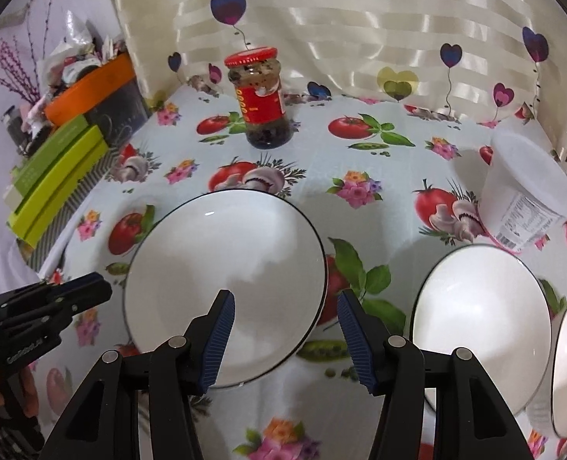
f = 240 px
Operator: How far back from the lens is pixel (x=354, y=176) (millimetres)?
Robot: ~257 millimeters
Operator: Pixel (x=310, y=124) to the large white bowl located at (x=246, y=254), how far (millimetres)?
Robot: ~235 millimeters
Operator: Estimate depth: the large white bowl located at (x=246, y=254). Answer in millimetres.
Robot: ~218 millimeters
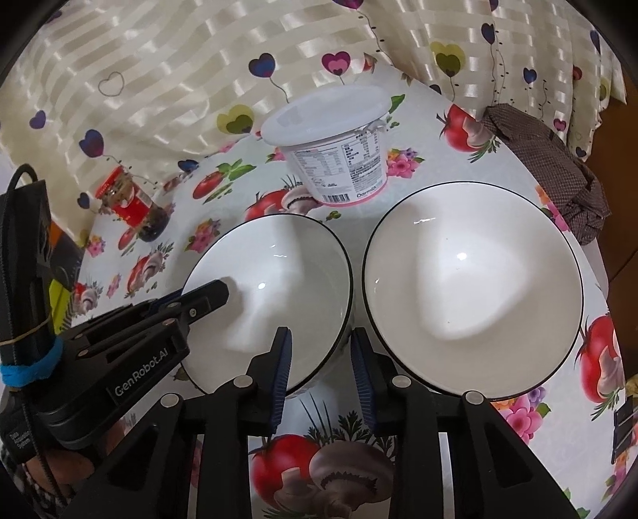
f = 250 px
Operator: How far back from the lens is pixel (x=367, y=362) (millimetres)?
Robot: ~90 millimeters
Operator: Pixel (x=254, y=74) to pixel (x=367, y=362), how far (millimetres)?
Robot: ~435 millimeters
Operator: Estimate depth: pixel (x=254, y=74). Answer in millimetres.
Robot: ~298 millimeters
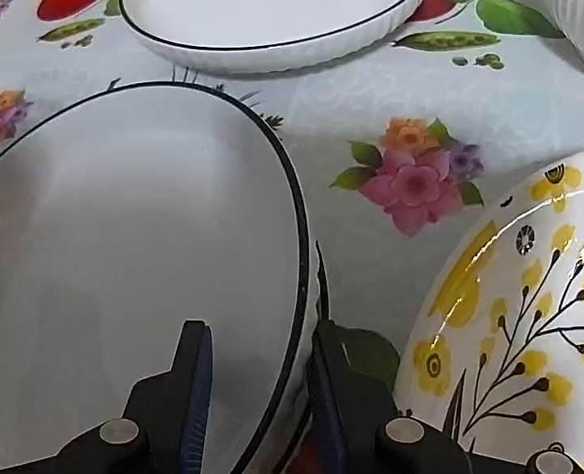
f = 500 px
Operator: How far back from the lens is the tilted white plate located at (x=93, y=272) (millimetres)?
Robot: ~171 millimeters
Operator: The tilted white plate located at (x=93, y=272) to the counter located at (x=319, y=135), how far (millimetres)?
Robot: ~110 millimeters
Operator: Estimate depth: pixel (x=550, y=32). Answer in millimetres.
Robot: ~227 millimeters
